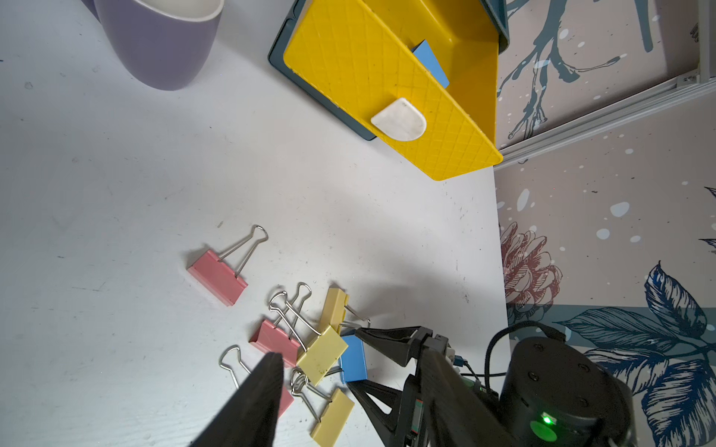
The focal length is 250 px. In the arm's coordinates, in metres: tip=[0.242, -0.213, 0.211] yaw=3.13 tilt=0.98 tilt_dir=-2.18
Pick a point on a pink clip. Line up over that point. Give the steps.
Pink clip: at (210, 270)
Spot straight below the gripper: (221, 322)
Gap right in the image ~ -0.020 m
Gap up in the image ~ 0.045 m
Image right, in the arm's axes = (cos(yaw), sin(yaw)) = (cos(3.13), sin(3.13)) = (-1.000, 0.012)
Image up, in the arm's axes = (-sin(yaw), cos(yaw)) = (-0.012, -1.000)
Move = gap right * image right + gap up * image up = -0.020 * (-1.000, 0.012) + 0.045 * (-0.012, -1.000) = (0.019, -0.045) m
Goal = tip + move = (0.242, -0.213) + (0.019, -0.045) = (0.261, -0.258) m
Distance to move = sqrt(0.019**2 + (-0.045)**2) = 0.049 m
Lined up before the move (within 0.02 m)? 0.049 >= 0.02, so no
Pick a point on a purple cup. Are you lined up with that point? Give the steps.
Purple cup: at (160, 33)
Spot straight below the gripper: (221, 322)
Gap right in the image ~ -0.087 m
Gap up in the image ~ 0.196 m
Image right, in the arm's axes = (cos(yaw), sin(yaw)) = (cos(3.13), sin(3.13)) = (-1.000, 0.012)
Image up, in the arm's axes = (-sin(yaw), cos(yaw)) = (-0.012, -1.000)
Move = gap right * image right + gap up * image up = -0.087 * (-1.000, 0.012) + 0.196 * (-0.012, -1.000) = (0.085, -0.197) m
Goal = tip + move = (0.242, -0.213) + (0.085, -0.197) = (0.327, -0.410) m
Distance to move = sqrt(0.085**2 + (-0.197)**2) = 0.215 m
Lined up (within 0.02 m)? 0.215 >= 0.02, so no
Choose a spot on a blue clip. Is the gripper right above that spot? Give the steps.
Blue clip: at (351, 360)
Spot straight below the gripper: (221, 322)
Gap right in the image ~ 0.144 m
Gap up in the image ~ -0.046 m
Image right, in the arm's axes = (cos(yaw), sin(yaw)) = (cos(3.13), sin(3.13)) = (-1.000, 0.012)
Image up, in the arm's axes = (-sin(yaw), cos(yaw)) = (-0.012, -1.000)
Move = gap right * image right + gap up * image up = 0.144 * (-1.000, 0.012) + (-0.046) * (-0.012, -1.000) = (-0.143, 0.048) m
Goal = tip + move = (0.242, -0.213) + (-0.143, 0.048) = (0.099, -0.165) m
Distance to move = sqrt((-0.143)**2 + 0.048**2) = 0.151 m
Lined up (within 0.02 m)? 0.151 >= 0.02, so no
